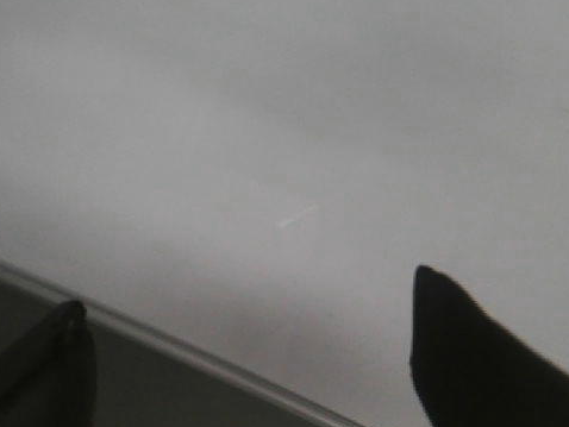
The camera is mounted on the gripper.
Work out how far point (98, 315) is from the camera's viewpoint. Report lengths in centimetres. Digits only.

42.4

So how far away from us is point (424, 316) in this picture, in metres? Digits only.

0.112

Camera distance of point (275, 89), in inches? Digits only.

12.0

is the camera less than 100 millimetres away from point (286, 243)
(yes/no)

no

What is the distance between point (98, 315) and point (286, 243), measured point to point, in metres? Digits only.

0.167

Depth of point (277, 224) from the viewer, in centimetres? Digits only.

34.2

